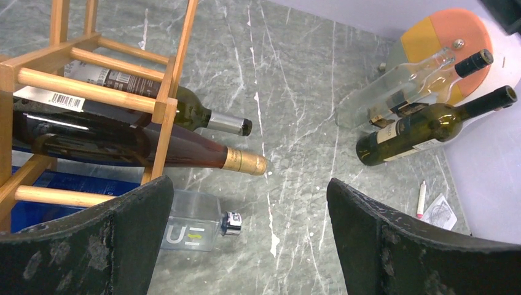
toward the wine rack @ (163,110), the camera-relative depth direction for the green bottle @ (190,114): closer
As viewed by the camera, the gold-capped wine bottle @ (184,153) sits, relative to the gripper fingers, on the left.
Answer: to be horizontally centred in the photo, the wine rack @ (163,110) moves right.
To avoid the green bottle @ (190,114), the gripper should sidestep right.
